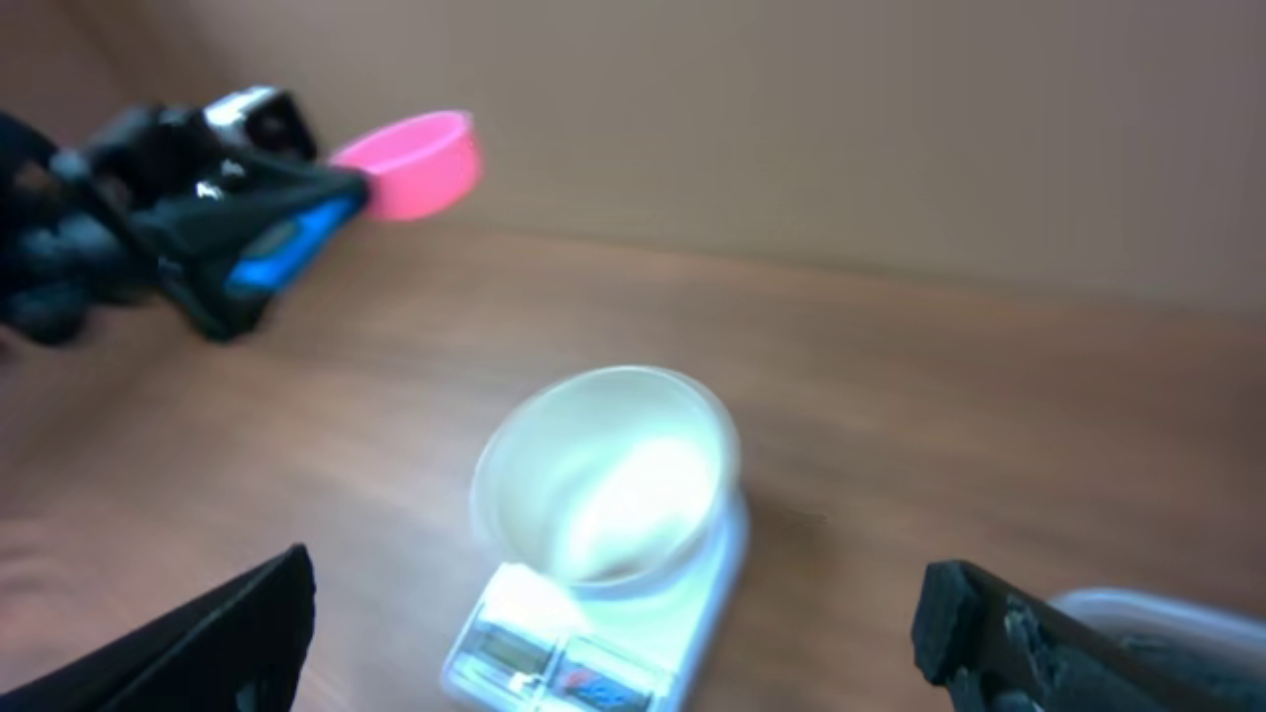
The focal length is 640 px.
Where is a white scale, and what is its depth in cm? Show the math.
Pixel: (556, 651)
Edges: (442, 682), (728, 596)
Apparent size = √((728 - 442)² + (682 - 596)²) = 299 px
True size ≈ 21.6 cm
Distance = focal length · true size / apparent size = 640 · 21.6 / 299 = 46.2 cm
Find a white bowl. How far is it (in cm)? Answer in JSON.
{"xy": [608, 463], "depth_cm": 50.0}
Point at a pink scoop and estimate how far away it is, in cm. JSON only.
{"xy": [420, 161], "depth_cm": 30.3}
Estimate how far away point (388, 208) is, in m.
0.31
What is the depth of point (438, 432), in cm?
63.9
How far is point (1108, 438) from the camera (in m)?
0.44
